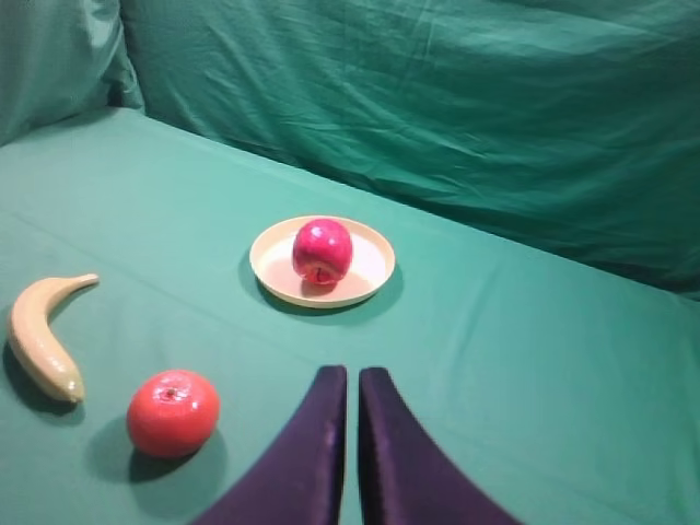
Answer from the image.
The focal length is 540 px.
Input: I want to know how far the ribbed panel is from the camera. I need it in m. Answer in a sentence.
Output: I can't find the ribbed panel in this picture.
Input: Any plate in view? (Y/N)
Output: Y
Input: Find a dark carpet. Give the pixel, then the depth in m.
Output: No dark carpet in view, so I can't say.
